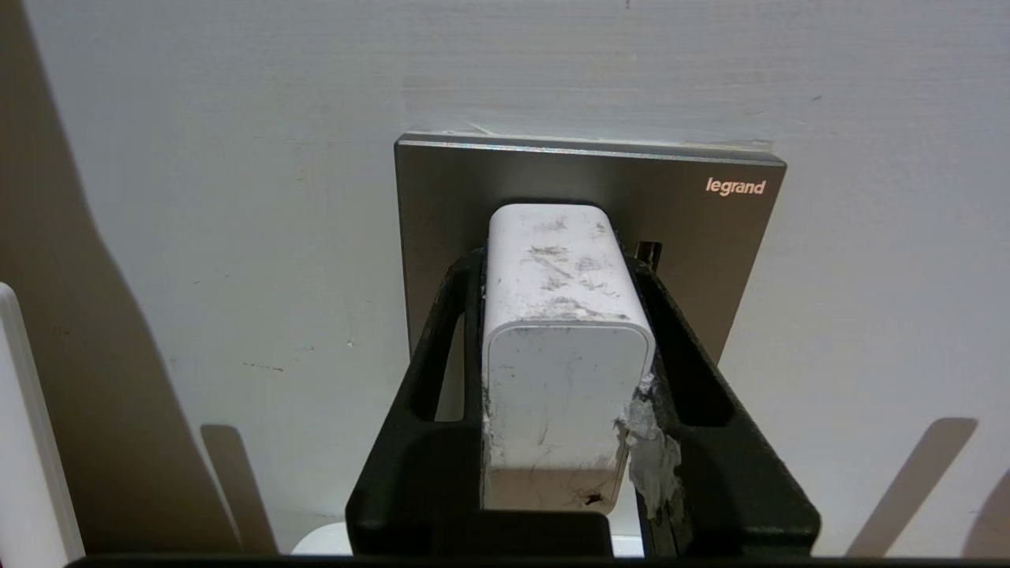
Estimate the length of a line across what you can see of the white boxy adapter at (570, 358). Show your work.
Real span ~ 3.0 cm
Edge pixels: (482, 355), (651, 362)
Apparent span = sqrt((651 - 482)**2 + (362 - 355)**2) = 169 px
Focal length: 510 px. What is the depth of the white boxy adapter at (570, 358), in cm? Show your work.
Distance = focal length * real span / apparent span = 510 * 3.0 / 169 = 9.1 cm
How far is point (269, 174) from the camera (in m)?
0.127
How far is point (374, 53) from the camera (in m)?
0.111
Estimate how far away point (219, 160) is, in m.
0.126
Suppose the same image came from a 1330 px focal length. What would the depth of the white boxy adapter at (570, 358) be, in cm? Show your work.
Distance = focal length * real span / apparent span = 1330 * 3.0 / 169 = 23.6 cm
